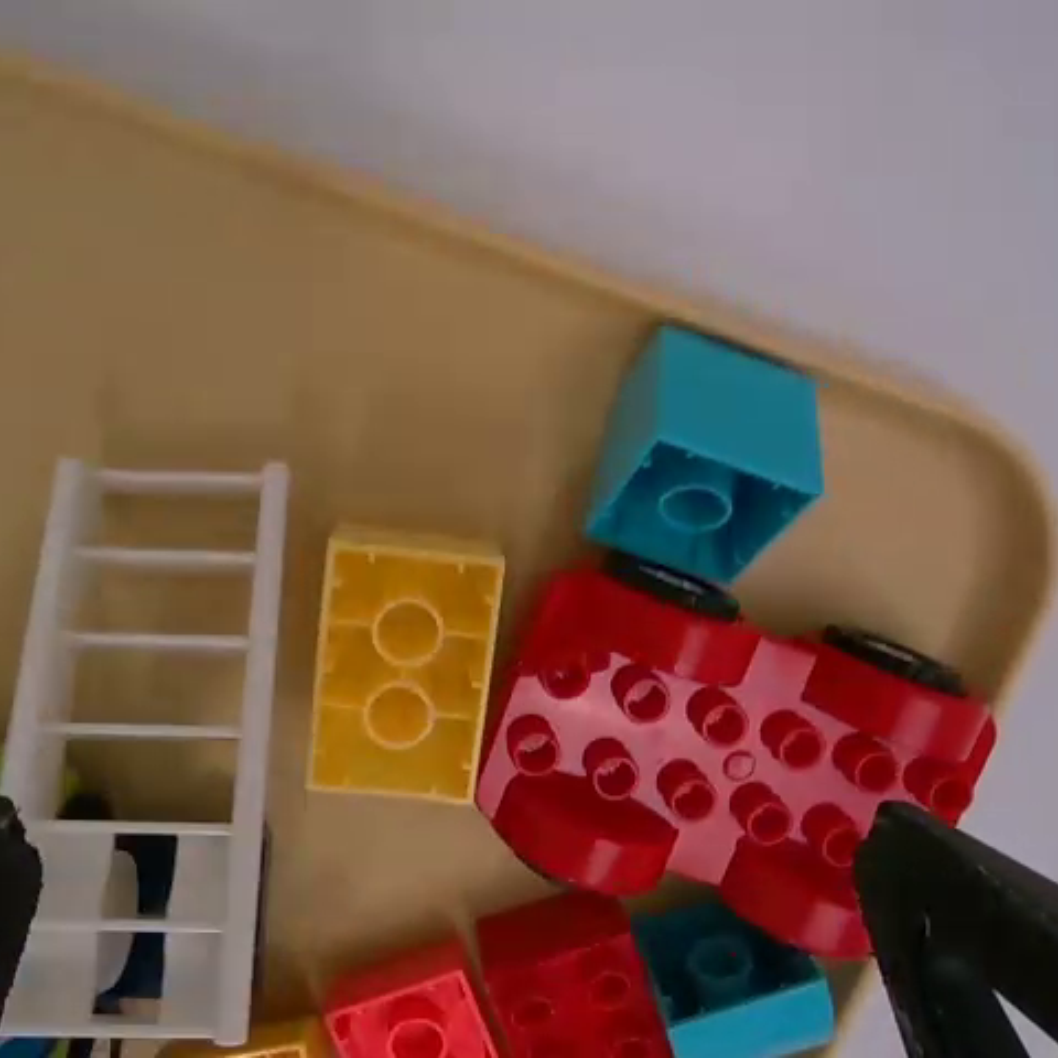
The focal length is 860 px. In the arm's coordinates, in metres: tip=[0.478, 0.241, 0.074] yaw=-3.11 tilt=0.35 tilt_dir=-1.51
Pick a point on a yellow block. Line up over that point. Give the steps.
Yellow block: pixel (402, 668)
Spot straight below the gripper: (444, 679)
Error right in the image ≈ -0.008 m
Error up in the image ≈ 0.001 m
Image right, in the arm's axes = (cos(yaw), sin(yaw)) = (cos(-3.11), sin(-3.11)) = (-1.000, -0.032)
Image up, in the arm's axes = (-sin(yaw), cos(yaw)) = (0.032, -1.000)
Move = error right × image right + error up × image up = -0.008 × (-1.000, -0.032) + 0.001 × (0.032, -1.000) = (0.008, -0.001) m
New position = tip + move = (0.478, 0.241) + (0.008, -0.001) = (0.486, 0.240) m
Distance to move = √(0.008² + (-0.001)²) = 0.008 m
Lined up already (within 0.02 m)? 0.008 < 0.02, so yes
